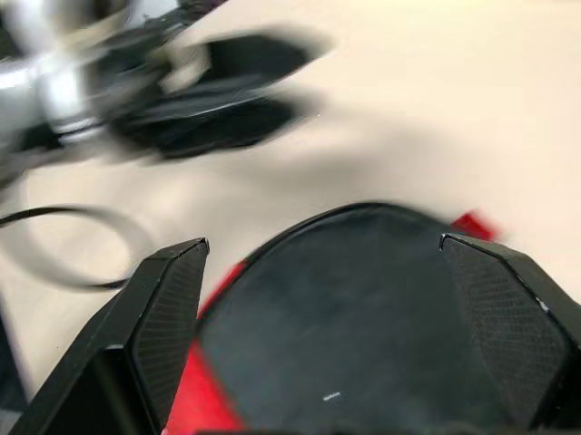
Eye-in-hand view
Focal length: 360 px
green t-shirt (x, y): Not in this picture
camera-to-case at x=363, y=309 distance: 20 cm
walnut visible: False
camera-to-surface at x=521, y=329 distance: 7 cm
